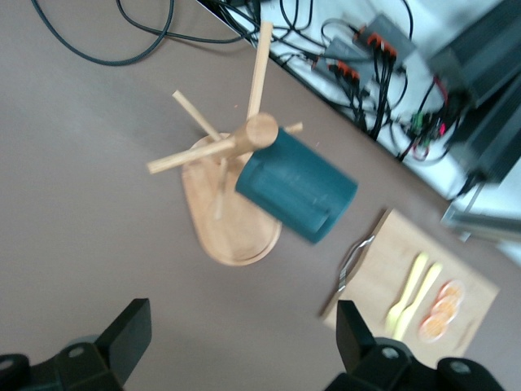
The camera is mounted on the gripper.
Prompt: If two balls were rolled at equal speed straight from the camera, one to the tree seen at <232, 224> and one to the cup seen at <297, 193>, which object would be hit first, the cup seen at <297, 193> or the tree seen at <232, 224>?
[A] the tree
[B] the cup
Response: B

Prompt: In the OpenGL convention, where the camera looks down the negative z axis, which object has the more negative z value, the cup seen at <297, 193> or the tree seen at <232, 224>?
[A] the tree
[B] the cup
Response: A

